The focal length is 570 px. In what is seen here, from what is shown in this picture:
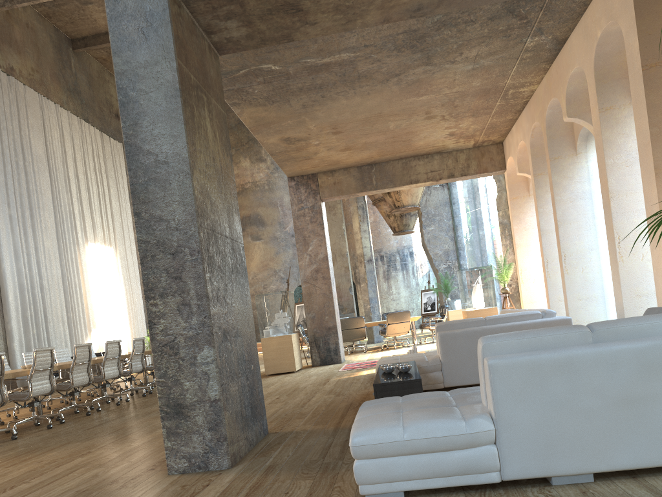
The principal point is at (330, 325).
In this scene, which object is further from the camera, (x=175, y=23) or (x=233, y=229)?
(x=233, y=229)

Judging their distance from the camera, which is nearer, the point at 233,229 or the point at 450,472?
the point at 450,472

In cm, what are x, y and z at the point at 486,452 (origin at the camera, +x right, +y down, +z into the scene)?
(73, 59, 265)

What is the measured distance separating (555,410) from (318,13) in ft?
11.5

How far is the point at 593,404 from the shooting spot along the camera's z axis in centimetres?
259

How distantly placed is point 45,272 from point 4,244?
174cm

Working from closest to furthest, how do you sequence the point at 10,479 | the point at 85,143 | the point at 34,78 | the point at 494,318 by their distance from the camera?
1. the point at 10,479
2. the point at 494,318
3. the point at 34,78
4. the point at 85,143

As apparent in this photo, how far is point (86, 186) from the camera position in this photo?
18.9 meters

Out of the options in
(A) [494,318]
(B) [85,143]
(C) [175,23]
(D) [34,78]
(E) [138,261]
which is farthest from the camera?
(E) [138,261]

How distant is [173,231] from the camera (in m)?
3.79

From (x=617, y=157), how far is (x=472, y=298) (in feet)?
79.8

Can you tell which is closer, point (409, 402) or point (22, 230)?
point (409, 402)

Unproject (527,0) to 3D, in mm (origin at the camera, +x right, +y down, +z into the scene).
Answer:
(1990, -3294, 5763)

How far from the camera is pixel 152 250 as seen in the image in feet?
12.5

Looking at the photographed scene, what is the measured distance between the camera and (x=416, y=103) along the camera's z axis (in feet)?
27.1

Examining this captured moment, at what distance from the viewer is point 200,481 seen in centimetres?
356

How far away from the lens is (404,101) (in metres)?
8.10

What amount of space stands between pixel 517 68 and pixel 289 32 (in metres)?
4.08

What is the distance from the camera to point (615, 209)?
6157 millimetres

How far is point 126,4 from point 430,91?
5030mm

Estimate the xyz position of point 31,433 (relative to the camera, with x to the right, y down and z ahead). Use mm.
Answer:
(-3657, 1315, 6934)

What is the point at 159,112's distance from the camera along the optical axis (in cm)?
379

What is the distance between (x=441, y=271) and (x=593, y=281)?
31.0ft
